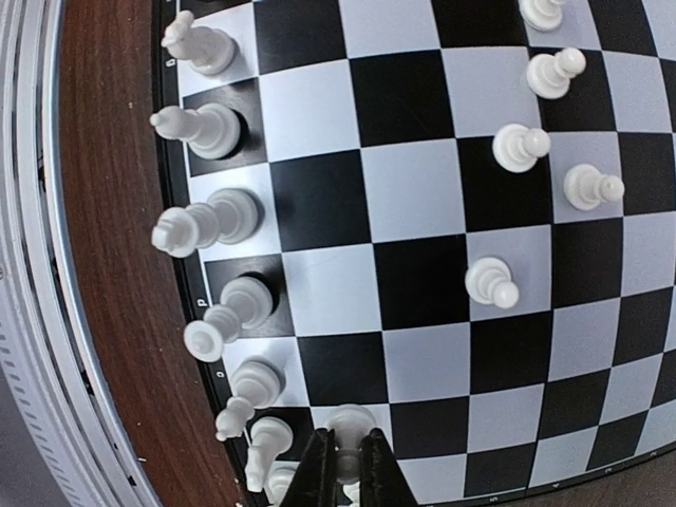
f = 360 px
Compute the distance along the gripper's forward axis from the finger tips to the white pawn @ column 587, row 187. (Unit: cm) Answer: 3.6 cm
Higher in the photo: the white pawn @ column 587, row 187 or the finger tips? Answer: the white pawn @ column 587, row 187
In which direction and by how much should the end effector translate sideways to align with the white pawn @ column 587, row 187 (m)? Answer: right by 0.078 m
